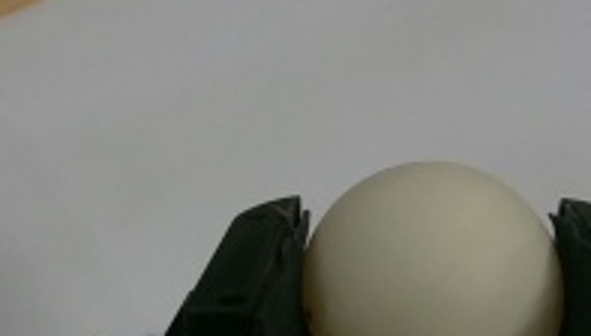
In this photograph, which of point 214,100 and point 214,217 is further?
point 214,100

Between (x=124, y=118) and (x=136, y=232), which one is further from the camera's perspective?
(x=124, y=118)

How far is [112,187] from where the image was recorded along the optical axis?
0.303 m

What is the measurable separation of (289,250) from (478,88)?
0.261 m

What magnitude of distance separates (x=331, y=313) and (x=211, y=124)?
9.50 inches

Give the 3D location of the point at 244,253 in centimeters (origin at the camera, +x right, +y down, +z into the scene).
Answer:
(-0.7, 1.1, 8.7)

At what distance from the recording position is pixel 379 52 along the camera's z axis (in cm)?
34.7

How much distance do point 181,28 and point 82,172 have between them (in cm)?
10.1

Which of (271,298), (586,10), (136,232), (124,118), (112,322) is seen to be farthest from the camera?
(586,10)

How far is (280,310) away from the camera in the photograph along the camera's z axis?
8.2 cm

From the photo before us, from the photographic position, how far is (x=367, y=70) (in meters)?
0.339

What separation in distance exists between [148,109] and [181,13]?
7.0 cm

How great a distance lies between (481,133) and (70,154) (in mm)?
193

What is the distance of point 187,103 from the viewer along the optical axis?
13.06 inches

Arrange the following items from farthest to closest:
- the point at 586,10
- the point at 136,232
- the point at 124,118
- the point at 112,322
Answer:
the point at 586,10
the point at 124,118
the point at 136,232
the point at 112,322

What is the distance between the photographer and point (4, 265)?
0.923 feet

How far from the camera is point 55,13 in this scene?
1.237ft

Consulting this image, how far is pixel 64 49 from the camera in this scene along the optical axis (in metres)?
0.359

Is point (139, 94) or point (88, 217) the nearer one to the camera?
point (88, 217)

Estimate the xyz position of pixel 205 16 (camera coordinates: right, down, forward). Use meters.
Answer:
(-0.047, -0.081, 0.370)

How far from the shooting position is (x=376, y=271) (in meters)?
0.084

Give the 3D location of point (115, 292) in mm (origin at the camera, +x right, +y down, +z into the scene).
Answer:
(-72, 51, 270)

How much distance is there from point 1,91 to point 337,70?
16.6 cm
